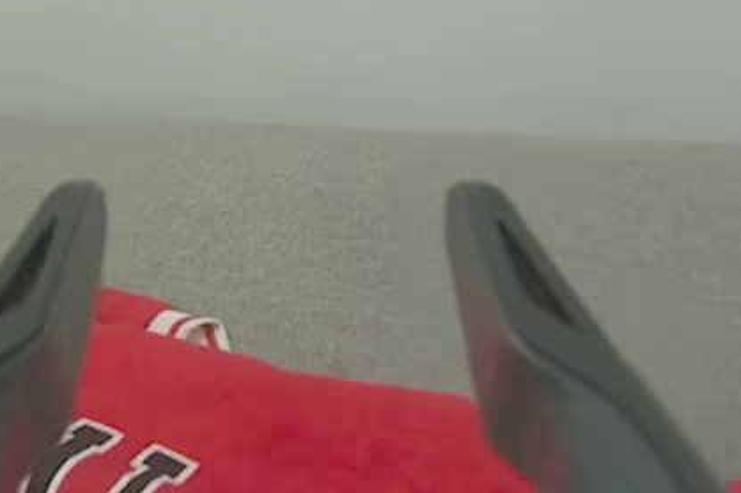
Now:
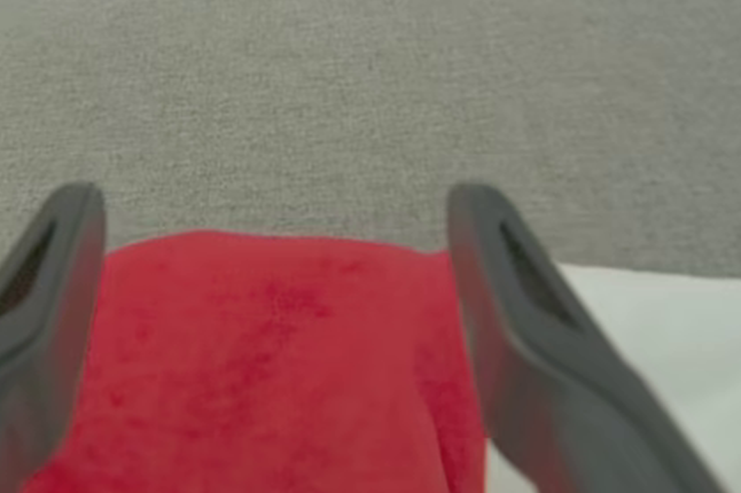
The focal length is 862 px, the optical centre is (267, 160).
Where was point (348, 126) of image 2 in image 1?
[619, 333]
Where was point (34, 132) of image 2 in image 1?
[331, 285]
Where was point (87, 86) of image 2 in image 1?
[371, 248]
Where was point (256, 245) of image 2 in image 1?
hidden
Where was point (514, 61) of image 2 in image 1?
out of view
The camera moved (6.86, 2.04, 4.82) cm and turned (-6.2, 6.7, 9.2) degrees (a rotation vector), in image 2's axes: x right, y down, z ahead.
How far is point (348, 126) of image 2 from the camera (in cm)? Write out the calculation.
In image 1: (619, 333)
Lens distortion: small
With the camera's turn undone = (619, 333) rotated by (6.2, -6.7, -9.2) degrees = (517, 186)
Shift in x = 517 - 348 = 169 px
Pixels from centre = 517 - 267 = 250 px
Depth = (focal length * move right - pixels from centre * move ahead) / shift = (862 * 6.86 - 250 * 4.82) / 169 = (5913.32 - 1205) / 169 = 4708.32 / 169 = 27.9 cm
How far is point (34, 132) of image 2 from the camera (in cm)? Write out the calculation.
In image 1: (331, 285)
Lens distortion: small
With the camera's turn undone = (331, 285) rotated by (6.2, -6.7, -9.2) degrees = (242, 187)
Shift in x = 242 - 34 = 208 px
Pixels from centre = 242 - 267 = -25 px
Depth = (focal length * move right - pixels from centre * move ahead) / shift = (862 * 6.86 - (-25) * 4.82) / 208 = (5913.32 - (-120.5)) / 208 = 6033.82 / 208 = 29.0 cm
